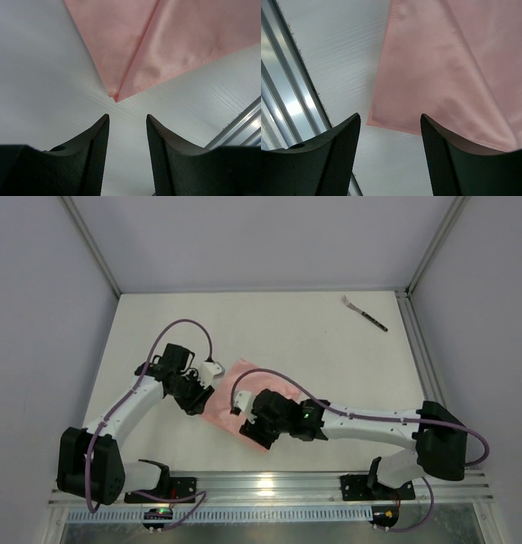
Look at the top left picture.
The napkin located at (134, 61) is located 0.078 metres from the end effector's fingertips.
